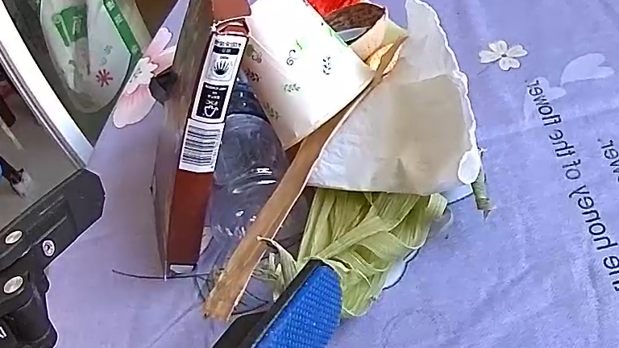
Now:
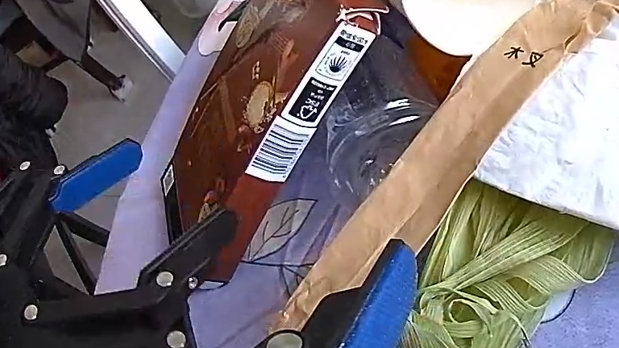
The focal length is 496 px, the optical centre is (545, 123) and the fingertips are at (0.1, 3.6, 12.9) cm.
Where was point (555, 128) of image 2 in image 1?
[369, 138]
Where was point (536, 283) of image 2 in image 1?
[376, 250]
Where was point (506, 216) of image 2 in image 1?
[356, 212]
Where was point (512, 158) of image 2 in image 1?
[345, 166]
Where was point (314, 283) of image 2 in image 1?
[221, 284]
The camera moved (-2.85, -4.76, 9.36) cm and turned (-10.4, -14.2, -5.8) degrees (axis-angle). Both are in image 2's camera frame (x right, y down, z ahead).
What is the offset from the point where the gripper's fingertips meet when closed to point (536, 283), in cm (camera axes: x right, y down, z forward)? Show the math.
In image 1: (376, 250)
Lens distortion: significant, but it mostly cancels in the depth
With the camera's turn undone = (376, 250) rotated by (10.4, 14.2, 5.8) degrees = (501, 143)
Disparity in y = 143 − 283 = -140 px
Pixels from centre = 143 − 123 = 20 px
Depth = (focal length × move down − pixels from centre × move ahead) ÷ disparity = (496 × (-4.76) − 20 × 9.36) ÷ (-140) = (-2360.96 − 187.2) ÷ (-140) = -2548.16 ÷ (-140) = 18.2 cm
Right of the camera ≈ -0.3 cm
Down from the camera ≈ 6.1 cm
Offset = (right, down, depth) − fingertips = (-0.3, 6.1, 18.2) − (0.1, 3.6, 12.9) = (-0.4, 2.5, 5.3) cm
Is that point where the fingertips would close? no
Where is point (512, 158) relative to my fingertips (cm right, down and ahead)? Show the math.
In image 1: (345, 166)
Lens distortion: significant, but it mostly cancels in the depth
With the camera's turn undone = (345, 166) rotated by (10.4, 14.2, 5.8) degrees = (478, 62)
Disparity in y = 62 − 158 = -96 px
Pixels from centre = 62 − 123 = -61 px
Depth = (focal length × move down − pixels from centre × move ahead) ÷ disparity = (496 × (-4.76) − (-61) × 9.36) ÷ (-96) = (-2360.96 − (-570.96)) ÷ (-96) = -1790 ÷ (-96) = 18.6 cm
Right of the camera = (x − centre x) × depth ÷ focal length = (512 − 545) × 18.6 ÷ 496 = -1.2 cm
Down from the camera = (y − centre y) × depth ÷ focal length = (158 − 123) × 18.6 ÷ 496 = 1.3 cm
Offset = (right, down, depth) − fingertips = (-1.2, 1.3, 18.6) − (0.1, 3.6, 12.9) = (-1.3, -2.3, 5.7) cm
Is that point where the fingertips would close? no
